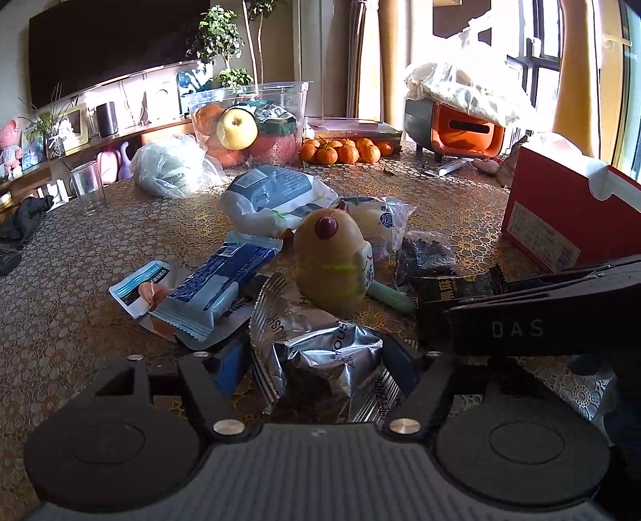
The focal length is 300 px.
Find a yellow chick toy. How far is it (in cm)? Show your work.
Position in the image: (335, 277)
Edge pixels: (299, 265), (372, 259)
Size in the image = sqrt((372 - 299)^2 + (265 - 259)^2) = 73 px
Real size: about 4.5 cm
Depth = focal length * real size / size in the image = 300 * 4.5 / 73 = 18.5 cm
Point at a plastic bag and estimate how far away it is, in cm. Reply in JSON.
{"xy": [170, 167], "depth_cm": 38.0}
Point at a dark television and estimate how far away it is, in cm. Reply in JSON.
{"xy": [107, 49], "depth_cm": 104.6}
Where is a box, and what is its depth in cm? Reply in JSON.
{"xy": [564, 216], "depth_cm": 21.2}
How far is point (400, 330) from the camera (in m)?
0.197
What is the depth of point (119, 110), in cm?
136.7
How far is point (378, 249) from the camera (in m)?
0.240
